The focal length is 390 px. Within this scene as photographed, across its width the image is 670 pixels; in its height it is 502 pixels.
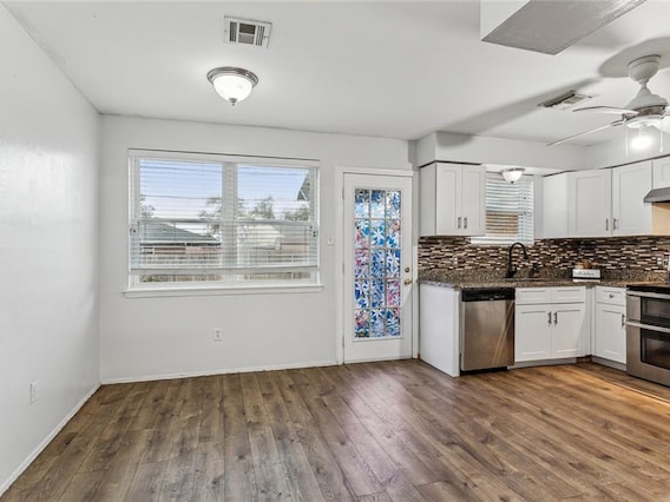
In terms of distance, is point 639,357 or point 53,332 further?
point 639,357

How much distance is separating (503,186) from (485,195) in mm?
645

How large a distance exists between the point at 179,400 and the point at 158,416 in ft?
1.07

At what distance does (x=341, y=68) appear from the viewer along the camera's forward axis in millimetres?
2731

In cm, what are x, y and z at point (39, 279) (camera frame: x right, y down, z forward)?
(-185, 18, 235)

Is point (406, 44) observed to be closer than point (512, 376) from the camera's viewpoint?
Yes

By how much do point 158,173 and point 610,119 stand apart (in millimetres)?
4420

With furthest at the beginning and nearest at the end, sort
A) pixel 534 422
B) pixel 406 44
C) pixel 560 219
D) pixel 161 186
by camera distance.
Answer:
pixel 560 219 → pixel 161 186 → pixel 534 422 → pixel 406 44

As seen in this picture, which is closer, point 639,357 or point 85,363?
point 85,363

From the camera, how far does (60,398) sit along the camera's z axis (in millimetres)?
2675

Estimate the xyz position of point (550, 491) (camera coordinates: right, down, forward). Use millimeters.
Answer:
(1122, 1261, 2084)

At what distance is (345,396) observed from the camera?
337 centimetres

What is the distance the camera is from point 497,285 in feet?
13.5

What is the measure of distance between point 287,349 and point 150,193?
83.3 inches

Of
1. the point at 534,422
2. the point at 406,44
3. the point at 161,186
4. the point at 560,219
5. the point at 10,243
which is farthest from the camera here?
the point at 560,219

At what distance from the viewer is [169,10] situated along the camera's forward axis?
2.03 meters

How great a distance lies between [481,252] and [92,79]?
4373 millimetres

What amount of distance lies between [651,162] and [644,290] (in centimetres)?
140

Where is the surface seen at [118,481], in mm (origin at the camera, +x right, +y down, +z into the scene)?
(-1191, 1267, 2087)

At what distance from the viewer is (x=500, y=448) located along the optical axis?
2531 mm

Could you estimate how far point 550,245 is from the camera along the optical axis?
17.2 feet

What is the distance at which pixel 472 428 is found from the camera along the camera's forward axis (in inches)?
111

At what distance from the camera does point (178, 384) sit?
3597mm
